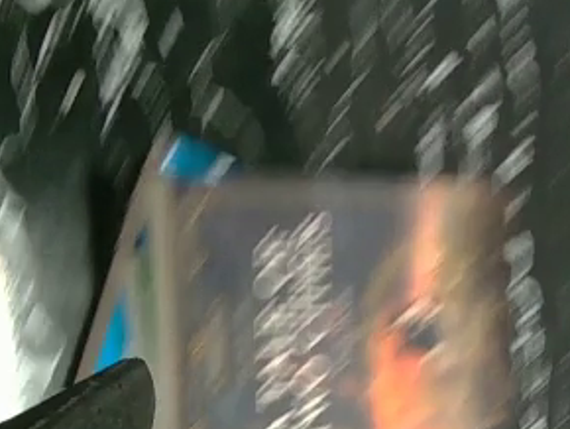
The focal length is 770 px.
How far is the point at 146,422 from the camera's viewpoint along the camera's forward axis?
147 millimetres

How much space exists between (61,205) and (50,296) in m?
0.04

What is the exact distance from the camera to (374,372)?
14.89 inches

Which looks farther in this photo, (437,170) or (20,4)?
(437,170)

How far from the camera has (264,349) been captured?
1.132 feet

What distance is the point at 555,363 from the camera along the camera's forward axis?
0.55 meters

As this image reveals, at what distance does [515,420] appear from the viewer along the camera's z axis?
0.52m

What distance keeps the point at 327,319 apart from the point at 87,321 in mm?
113

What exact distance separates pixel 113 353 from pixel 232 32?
0.18 meters

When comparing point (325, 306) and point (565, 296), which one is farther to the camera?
point (565, 296)

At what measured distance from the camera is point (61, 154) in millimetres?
370

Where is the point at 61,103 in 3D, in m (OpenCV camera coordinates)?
(-0.100, -0.050, 0.371)

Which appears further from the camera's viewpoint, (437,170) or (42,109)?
(437,170)

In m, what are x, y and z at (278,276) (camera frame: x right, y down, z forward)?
(-0.002, 0.028, 0.349)

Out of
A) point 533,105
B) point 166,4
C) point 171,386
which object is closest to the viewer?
point 171,386

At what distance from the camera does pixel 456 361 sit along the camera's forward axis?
16.02 inches

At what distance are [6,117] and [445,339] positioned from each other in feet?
0.78

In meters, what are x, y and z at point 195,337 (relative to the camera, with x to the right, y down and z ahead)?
(-0.037, 0.052, 0.327)

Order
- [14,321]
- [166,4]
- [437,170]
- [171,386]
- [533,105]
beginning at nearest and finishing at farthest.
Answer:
1. [171,386]
2. [14,321]
3. [166,4]
4. [437,170]
5. [533,105]

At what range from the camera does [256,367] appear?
0.34 metres

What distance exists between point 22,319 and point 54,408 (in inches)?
10.08

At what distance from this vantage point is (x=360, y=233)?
0.37m

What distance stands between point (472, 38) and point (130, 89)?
0.24m
